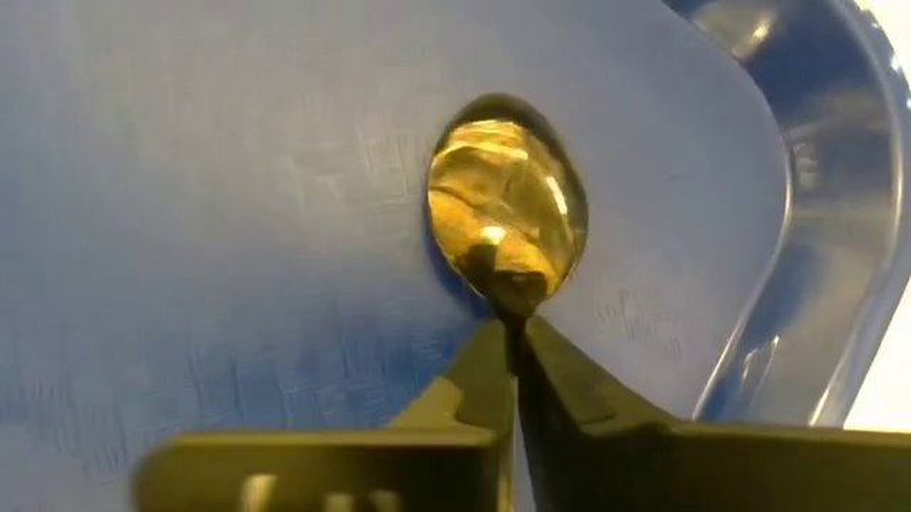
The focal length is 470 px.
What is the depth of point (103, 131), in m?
0.10
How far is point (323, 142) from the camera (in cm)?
10.9
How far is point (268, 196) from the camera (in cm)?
10.6
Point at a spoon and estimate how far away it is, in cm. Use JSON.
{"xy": [506, 214], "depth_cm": 11.3}
